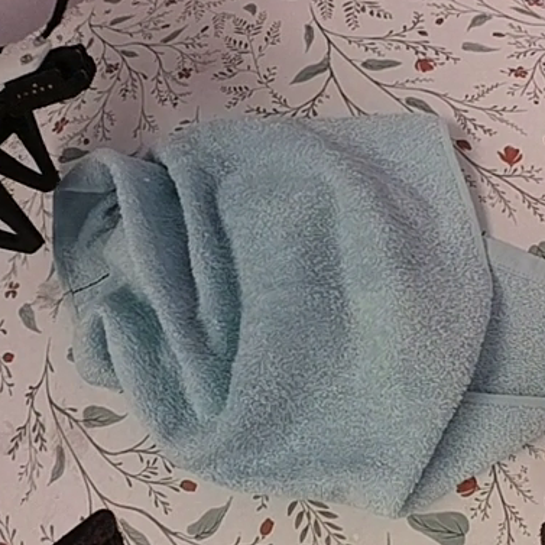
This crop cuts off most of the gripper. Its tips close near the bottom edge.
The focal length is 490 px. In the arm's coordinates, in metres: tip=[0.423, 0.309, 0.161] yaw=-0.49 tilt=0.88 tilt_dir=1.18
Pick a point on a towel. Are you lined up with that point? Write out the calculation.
Towel: at (291, 294)
Spot straight below the gripper: (370, 517)
Offset right in the image: about -0.032 m
Offset up in the image: about 0.110 m
Image right, in the arm's axes = (cos(yaw), sin(yaw)) = (cos(-0.49), sin(-0.49)) = (0.882, -0.471)
Image up, in the arm's axes = (-sin(yaw), cos(yaw)) = (0.471, 0.882)
Move = offset right * image right + offset up * image up = -0.032 * (0.882, -0.471) + 0.110 * (0.471, 0.882) = (0.024, 0.112) m
Goal = tip + move = (0.423, 0.309) + (0.024, 0.112) = (0.447, 0.421) m
Distance to move = sqrt(0.024^2 + 0.112^2) = 0.115 m
Lined up (within 0.02 m)? 0.115 >= 0.02, so no
